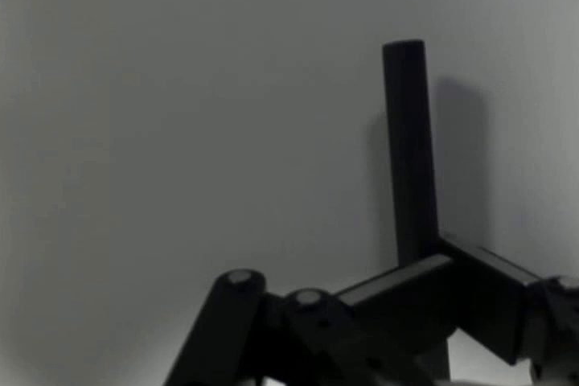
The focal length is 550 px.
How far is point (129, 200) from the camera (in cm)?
15.8
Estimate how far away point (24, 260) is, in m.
0.16
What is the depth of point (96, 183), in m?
0.16
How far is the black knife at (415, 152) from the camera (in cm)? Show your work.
Physical size ≈ 1.2 cm
Edge pixels: (389, 154), (432, 151)
Apparent size = √((432 - 389)² + (154 - 151)²) = 43 px
Depth = focal length × physical size / apparent size = 550 × 1.2 / 43 = 15.3 cm
